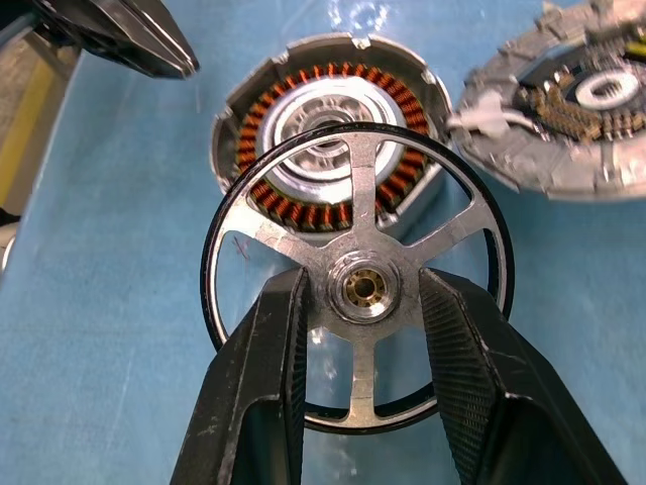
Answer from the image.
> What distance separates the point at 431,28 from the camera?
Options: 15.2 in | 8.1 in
8.1 in
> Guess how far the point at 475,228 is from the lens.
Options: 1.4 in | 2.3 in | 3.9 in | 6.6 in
3.9 in
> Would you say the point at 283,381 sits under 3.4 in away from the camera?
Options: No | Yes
Yes
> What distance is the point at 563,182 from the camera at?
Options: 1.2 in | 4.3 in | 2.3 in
4.3 in
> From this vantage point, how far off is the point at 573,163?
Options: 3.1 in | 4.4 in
4.4 in
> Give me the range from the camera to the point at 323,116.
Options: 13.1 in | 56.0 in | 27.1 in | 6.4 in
6.4 in
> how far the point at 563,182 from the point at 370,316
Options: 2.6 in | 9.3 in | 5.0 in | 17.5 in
2.6 in
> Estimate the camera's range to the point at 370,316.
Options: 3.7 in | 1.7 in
3.7 in
